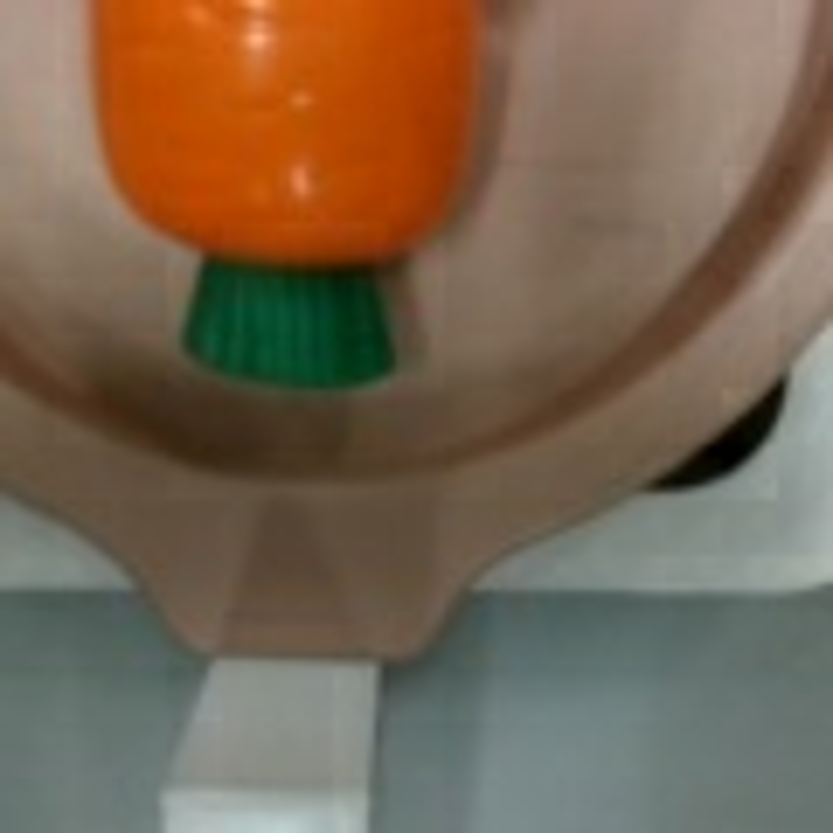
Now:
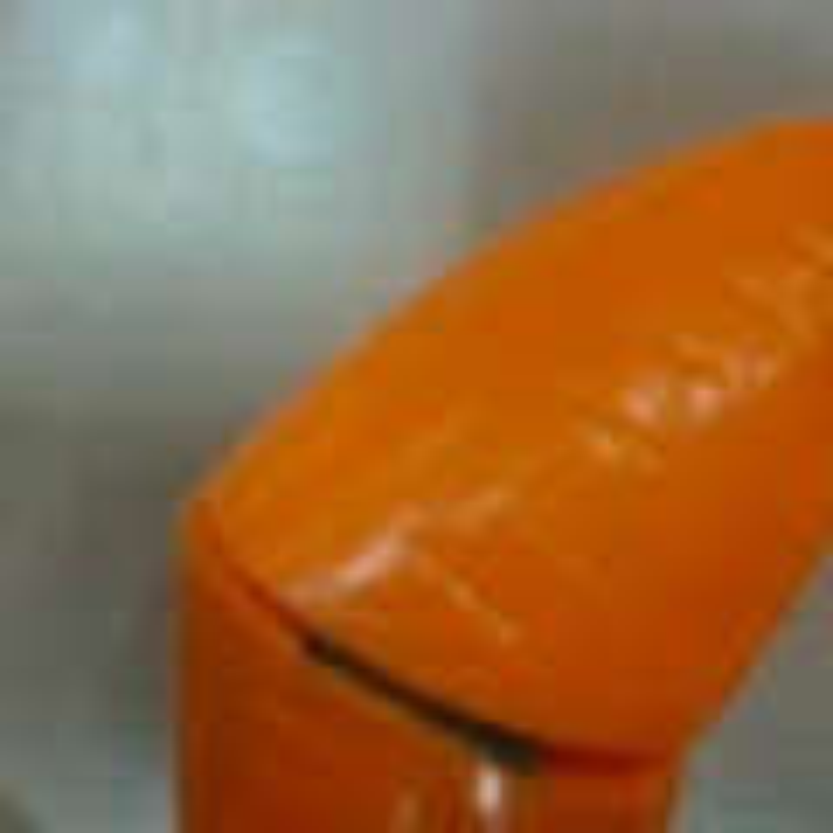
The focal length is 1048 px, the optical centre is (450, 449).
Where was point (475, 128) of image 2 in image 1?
out of view
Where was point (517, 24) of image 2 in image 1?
out of view
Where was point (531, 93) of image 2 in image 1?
out of view
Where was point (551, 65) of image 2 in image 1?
out of view
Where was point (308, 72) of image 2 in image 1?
out of view
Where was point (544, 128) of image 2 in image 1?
out of view
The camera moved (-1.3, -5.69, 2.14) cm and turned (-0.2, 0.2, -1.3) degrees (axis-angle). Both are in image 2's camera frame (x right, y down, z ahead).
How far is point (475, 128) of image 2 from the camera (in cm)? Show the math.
In image 1: out of view, so can't triangulate
Estimated depth: about 8.3 cm
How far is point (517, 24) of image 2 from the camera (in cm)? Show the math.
In image 1: out of view, so can't triangulate
Estimated depth: about 8.2 cm
